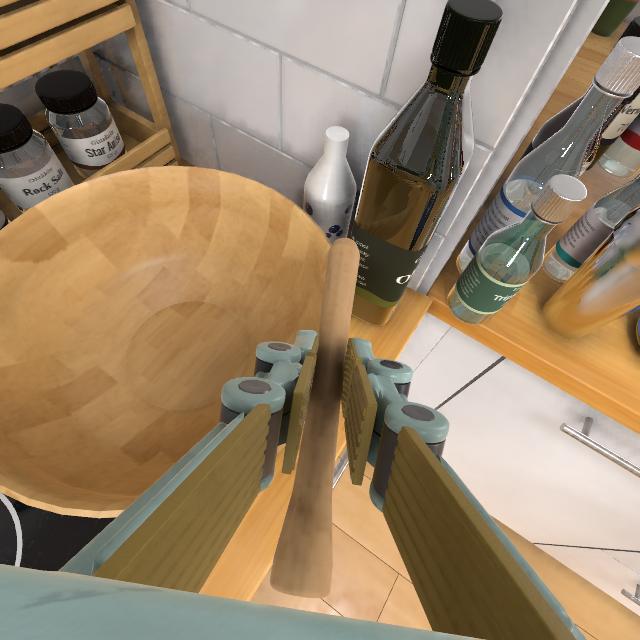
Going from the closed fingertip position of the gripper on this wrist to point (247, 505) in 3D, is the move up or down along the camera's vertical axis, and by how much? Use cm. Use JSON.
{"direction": "down", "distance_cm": 2.6}

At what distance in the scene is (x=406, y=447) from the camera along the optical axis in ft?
0.356

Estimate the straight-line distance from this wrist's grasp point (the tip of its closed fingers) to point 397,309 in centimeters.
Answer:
30.4

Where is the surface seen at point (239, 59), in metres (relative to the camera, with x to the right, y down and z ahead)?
(-0.084, -0.271, 0.387)

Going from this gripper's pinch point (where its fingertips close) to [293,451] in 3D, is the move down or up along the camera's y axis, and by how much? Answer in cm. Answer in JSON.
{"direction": "down", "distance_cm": 1.8}

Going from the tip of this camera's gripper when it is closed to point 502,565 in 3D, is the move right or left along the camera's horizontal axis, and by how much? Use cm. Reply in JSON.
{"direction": "right", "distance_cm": 2.7}

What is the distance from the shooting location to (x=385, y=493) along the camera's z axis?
0.392 ft

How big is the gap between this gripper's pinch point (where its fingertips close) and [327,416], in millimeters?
23

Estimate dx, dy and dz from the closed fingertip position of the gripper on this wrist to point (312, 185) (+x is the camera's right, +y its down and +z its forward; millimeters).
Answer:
(-13, -167, 185)

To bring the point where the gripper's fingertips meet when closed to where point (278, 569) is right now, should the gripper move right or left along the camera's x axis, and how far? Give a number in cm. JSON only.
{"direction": "left", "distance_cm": 2.4}

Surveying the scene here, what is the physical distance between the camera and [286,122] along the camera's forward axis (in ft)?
1.354

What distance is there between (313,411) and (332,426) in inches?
0.51

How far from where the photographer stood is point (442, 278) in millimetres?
514

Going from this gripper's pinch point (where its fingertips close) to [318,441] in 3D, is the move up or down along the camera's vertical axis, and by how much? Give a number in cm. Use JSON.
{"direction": "down", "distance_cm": 3.4}

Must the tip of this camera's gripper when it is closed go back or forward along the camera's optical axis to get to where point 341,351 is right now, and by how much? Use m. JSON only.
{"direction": "forward", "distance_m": 0.022}

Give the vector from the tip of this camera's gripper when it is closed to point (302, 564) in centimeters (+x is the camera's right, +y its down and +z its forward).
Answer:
(-1.3, 7.8, -3.6)

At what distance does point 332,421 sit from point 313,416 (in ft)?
0.034

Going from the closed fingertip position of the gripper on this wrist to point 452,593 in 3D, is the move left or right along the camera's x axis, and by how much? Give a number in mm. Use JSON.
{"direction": "right", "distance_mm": 23}

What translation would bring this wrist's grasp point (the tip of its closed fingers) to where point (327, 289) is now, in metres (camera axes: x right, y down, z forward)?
(0.000, -0.048, 0.043)

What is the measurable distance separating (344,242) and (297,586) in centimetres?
19.5
